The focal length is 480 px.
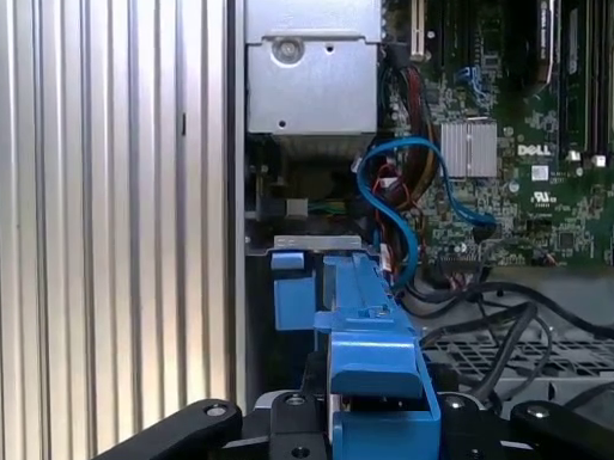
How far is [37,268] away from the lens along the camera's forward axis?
1.294 ft

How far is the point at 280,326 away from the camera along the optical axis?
0.785 feet

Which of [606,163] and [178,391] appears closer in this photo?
[606,163]

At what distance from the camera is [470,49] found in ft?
1.185

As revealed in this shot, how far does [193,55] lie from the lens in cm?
39.0

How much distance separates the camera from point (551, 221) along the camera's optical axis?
36.9cm

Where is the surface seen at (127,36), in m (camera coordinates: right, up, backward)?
(-0.147, 0.159, -0.389)

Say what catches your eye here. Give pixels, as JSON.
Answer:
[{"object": "blue wire", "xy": [411, 244]}]

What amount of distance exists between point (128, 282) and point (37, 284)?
7.5 centimetres

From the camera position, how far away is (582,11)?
345mm

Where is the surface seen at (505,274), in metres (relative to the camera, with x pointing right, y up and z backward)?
(0.162, -0.036, -0.381)

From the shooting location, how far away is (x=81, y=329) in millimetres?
395

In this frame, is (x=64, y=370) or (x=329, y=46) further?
(x=64, y=370)

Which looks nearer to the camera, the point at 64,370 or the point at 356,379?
the point at 356,379

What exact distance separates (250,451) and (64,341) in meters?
0.351

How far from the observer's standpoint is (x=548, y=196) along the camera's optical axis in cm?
36.8

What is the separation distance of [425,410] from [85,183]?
1.180ft

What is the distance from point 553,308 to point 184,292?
0.301 m
